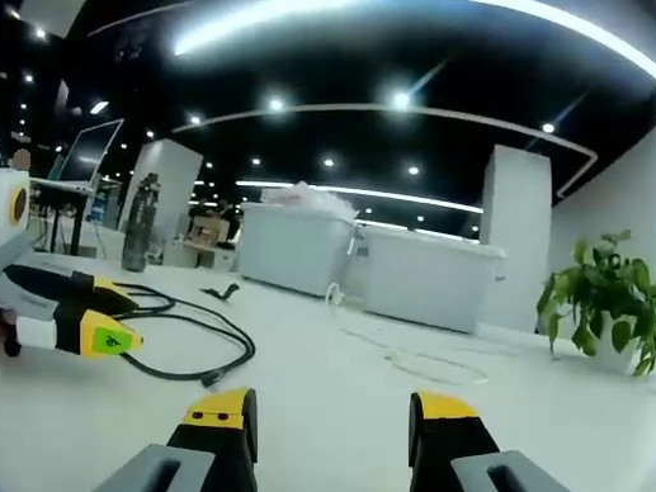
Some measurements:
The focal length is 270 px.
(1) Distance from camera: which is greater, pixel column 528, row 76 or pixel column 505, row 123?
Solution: Pixel column 505, row 123 is the farther one.
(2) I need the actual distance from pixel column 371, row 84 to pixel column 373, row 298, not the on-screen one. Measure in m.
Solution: It comes to 2.84 m.
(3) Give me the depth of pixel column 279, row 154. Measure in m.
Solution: I'd say 5.10 m.
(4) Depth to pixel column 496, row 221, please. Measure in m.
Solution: About 2.41 m from the camera.
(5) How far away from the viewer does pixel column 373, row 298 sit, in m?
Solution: 0.74 m or so.
